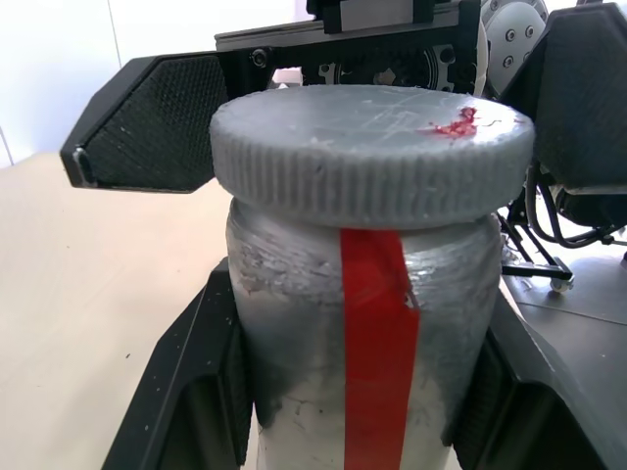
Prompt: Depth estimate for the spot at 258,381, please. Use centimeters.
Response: 6.7cm

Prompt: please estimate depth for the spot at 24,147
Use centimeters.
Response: 66.9cm

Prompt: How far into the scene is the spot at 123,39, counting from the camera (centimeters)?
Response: 81.1cm

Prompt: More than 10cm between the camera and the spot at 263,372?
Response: no

